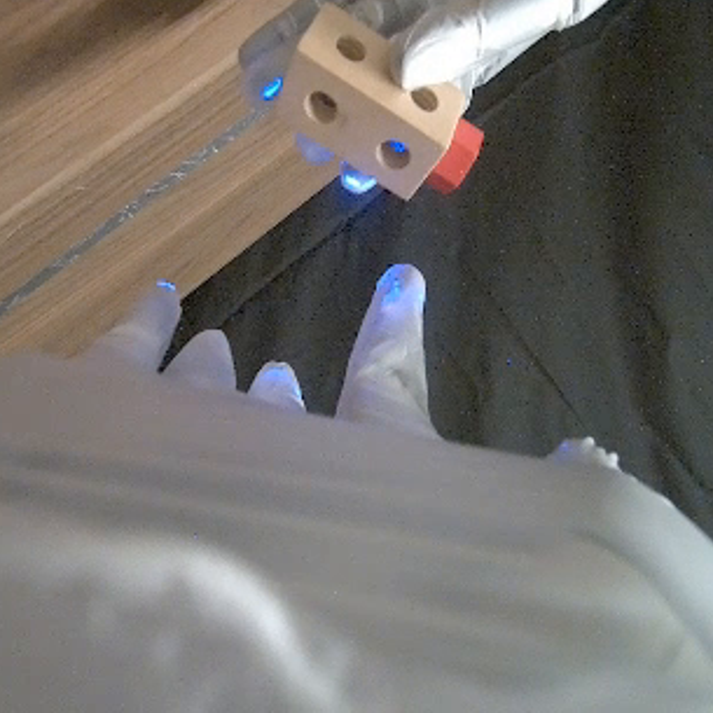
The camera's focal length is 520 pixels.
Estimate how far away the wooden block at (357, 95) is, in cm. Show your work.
True size ≈ 6.0 cm
Edges: (294, 53), (442, 152)
Size in the image = √((442 − 294)² + (152 − 53)²) = 178 px
Depth = focal length × true size ÷ size in the image = 520 × 6.0 ÷ 178 = 17.5 cm
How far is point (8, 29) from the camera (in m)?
0.23
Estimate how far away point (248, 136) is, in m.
0.46
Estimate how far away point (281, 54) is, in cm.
23.5
